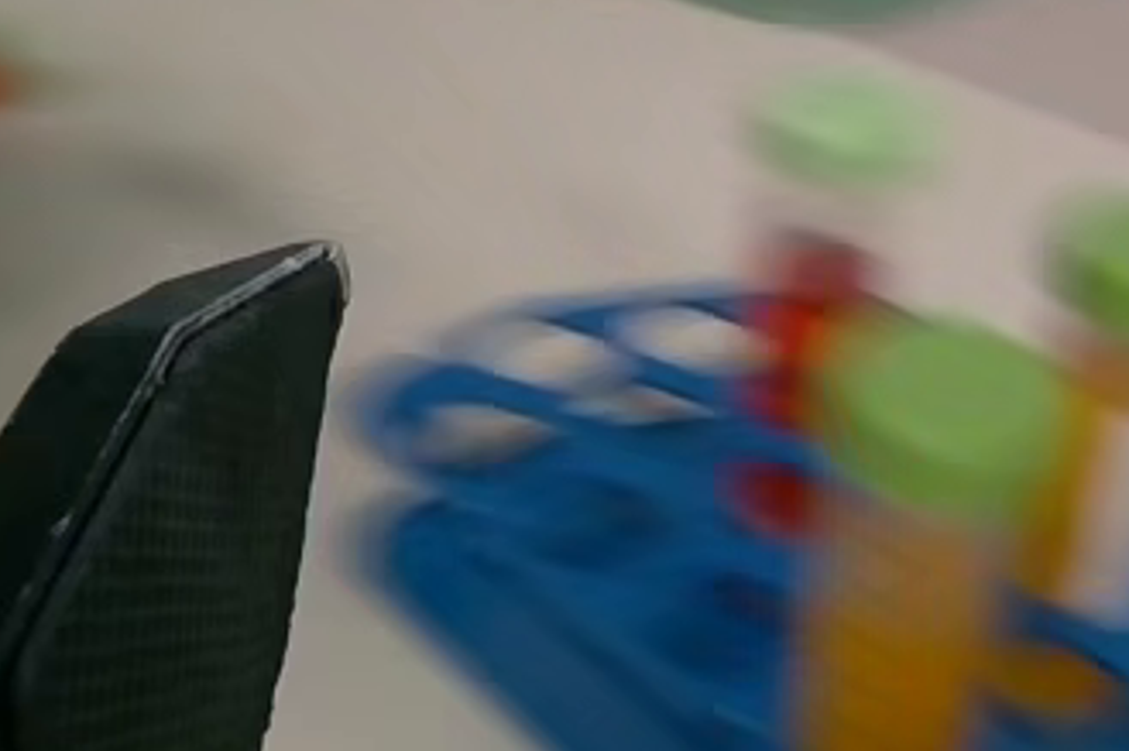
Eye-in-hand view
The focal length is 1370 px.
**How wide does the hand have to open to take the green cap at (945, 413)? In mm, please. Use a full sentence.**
The width across the green cap at (945, 413) works out to 33 millimetres.

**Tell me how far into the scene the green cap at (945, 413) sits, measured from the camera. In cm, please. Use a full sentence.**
Measured from the camera, the green cap at (945, 413) is 18.6 centimetres away.

